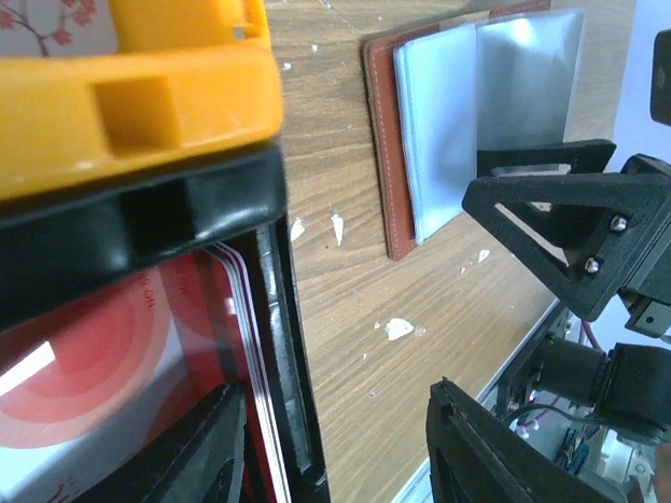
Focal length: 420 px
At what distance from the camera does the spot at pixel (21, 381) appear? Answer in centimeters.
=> The depth is 9.2 cm.
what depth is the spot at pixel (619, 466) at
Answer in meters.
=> About 1.197 m from the camera.
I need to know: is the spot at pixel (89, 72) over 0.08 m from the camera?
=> Nope.
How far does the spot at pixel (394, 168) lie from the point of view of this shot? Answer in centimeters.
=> Close to 19.8 cm.
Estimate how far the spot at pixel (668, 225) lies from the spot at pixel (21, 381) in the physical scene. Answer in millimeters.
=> Straight line: 214 mm.
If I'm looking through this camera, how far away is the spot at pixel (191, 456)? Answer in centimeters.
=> Roughly 6.6 cm.
